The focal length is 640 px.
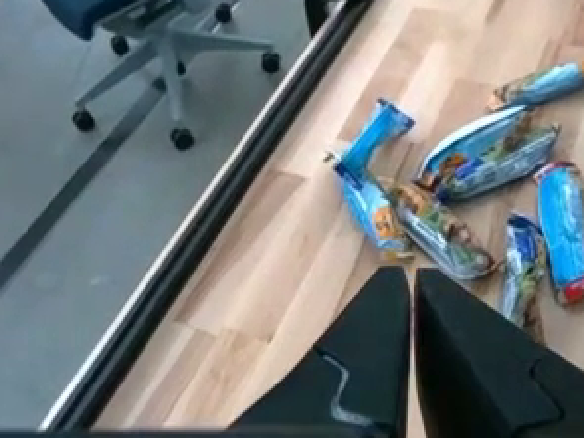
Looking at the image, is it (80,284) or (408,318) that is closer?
(408,318)

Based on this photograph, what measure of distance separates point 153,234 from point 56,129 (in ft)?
2.160

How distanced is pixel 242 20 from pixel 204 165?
2.210 feet

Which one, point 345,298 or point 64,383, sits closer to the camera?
point 345,298

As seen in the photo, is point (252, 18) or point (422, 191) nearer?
point (422, 191)

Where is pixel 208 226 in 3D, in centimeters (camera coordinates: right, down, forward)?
(-7.3, 0.6, 58.1)

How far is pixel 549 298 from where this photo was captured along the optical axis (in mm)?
468

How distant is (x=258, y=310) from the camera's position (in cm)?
52.7

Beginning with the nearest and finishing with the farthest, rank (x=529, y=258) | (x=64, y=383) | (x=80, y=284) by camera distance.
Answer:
(x=529, y=258), (x=64, y=383), (x=80, y=284)

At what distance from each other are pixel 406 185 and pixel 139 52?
172.1 centimetres

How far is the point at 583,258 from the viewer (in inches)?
18.01

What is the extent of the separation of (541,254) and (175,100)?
5.505 feet

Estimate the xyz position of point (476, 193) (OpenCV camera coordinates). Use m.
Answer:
(0.156, -0.022, 0.530)

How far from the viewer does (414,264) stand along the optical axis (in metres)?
0.512

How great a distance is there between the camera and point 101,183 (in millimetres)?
1964

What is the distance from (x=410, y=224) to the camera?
20.63 inches

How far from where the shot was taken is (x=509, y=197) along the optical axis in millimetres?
533

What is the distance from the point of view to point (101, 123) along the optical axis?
2.143m

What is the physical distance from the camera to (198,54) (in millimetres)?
2250

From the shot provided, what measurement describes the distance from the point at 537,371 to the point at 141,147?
2.029m

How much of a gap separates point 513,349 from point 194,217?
1.736ft

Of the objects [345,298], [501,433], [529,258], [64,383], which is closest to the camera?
[501,433]

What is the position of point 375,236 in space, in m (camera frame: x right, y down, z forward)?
(0.067, 0.014, 0.513)
